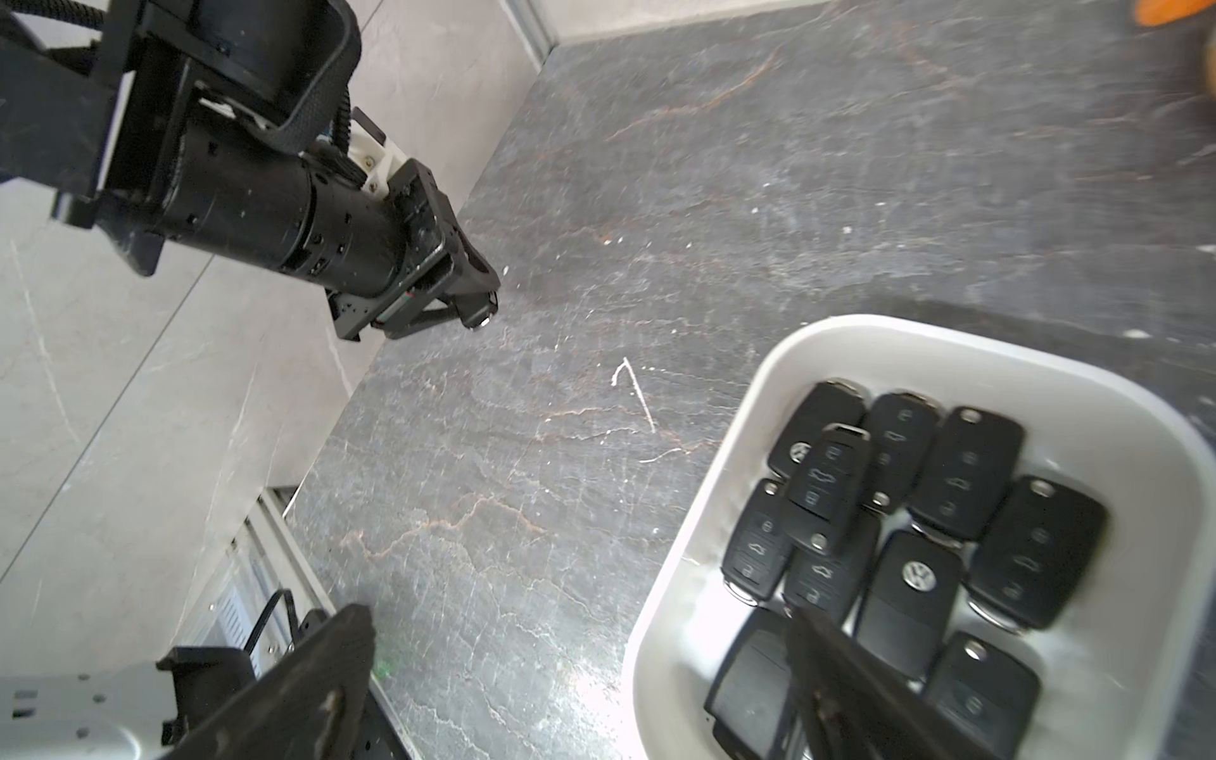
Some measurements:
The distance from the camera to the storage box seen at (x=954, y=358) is 21 centimeters.
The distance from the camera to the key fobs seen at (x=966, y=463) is 22 centimeters.
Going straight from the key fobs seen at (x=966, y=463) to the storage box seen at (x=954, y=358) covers 5 centimeters.
